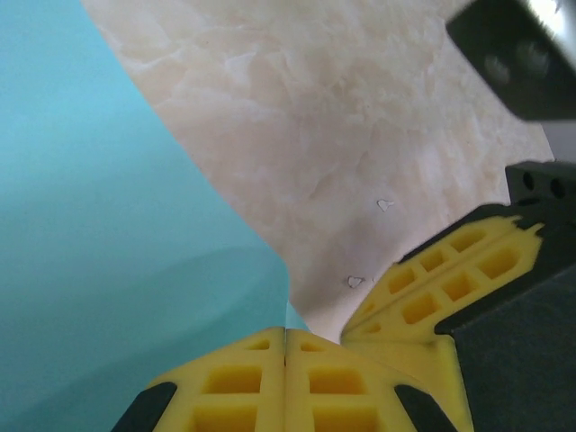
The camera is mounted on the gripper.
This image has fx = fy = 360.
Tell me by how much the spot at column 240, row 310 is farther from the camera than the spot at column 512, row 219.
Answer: approx. 2.0 centimetres
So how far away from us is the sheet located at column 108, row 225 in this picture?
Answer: approx. 10.2 centimetres
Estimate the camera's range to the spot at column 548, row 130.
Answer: approx. 51.2 centimetres
